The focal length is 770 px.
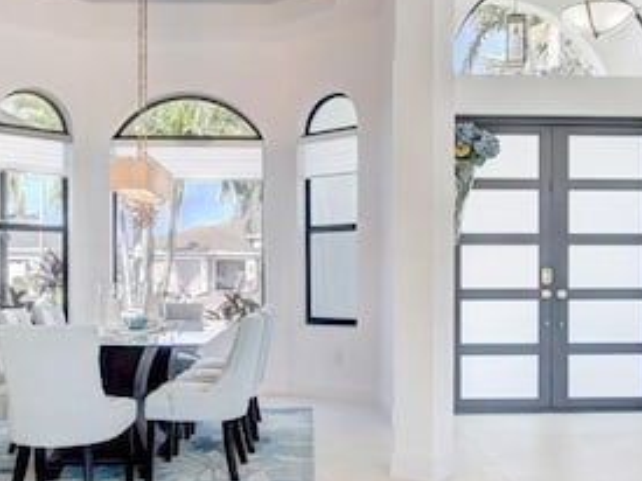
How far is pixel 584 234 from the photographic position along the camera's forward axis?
6108mm

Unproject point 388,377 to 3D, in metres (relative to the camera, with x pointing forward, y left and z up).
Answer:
(5.83, -0.52, -1.05)

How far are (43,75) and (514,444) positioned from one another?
16.7ft

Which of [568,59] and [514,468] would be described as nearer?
[514,468]

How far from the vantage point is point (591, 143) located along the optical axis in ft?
20.2

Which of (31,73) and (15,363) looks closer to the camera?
(15,363)

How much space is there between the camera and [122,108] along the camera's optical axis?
7220 millimetres

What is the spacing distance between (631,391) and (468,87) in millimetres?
2734

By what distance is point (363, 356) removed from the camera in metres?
6.62

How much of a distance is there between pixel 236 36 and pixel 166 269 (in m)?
2.26

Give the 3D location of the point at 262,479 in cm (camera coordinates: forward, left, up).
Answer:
(407, 31, -128)

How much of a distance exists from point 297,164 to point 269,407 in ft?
7.40

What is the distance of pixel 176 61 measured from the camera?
723 cm

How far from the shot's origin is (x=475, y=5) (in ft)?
19.8

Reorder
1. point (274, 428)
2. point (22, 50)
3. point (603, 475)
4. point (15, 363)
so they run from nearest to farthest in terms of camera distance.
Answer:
point (15, 363) → point (603, 475) → point (274, 428) → point (22, 50)

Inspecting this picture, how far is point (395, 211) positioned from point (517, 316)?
232cm

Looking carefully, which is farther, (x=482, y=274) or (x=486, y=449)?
(x=482, y=274)

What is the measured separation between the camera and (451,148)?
4160 mm

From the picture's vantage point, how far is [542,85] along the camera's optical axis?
5.97 metres

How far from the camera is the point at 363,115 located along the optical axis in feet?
21.8

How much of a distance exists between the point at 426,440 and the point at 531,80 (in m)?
3.16

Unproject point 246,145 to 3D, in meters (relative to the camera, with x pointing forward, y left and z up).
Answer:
(7.36, 0.70, 0.88)

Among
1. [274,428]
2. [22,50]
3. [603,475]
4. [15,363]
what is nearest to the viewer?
[15,363]
